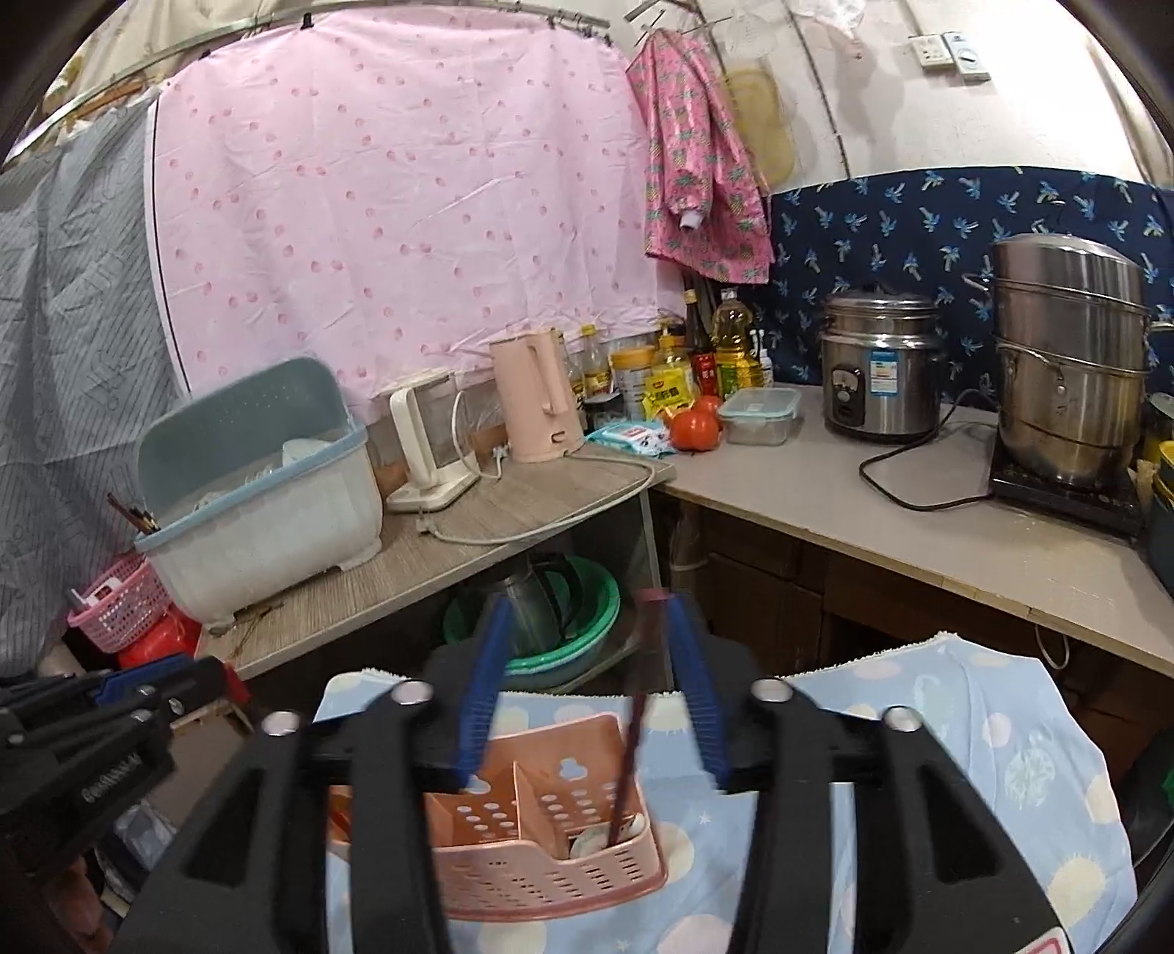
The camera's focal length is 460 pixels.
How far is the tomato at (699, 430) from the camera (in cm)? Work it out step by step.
Real size ≈ 9.1 cm
Opposite edges: (670, 429), (719, 431)
Size in the image = √((719 − 670)² + (431 − 429)²) = 49 px
Distance from the camera = focal length × real size / size in the image = 460 × 9.1 / 49 = 85.4 cm
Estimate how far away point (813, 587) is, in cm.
69.2
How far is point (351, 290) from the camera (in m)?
0.690
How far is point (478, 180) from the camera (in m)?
0.772
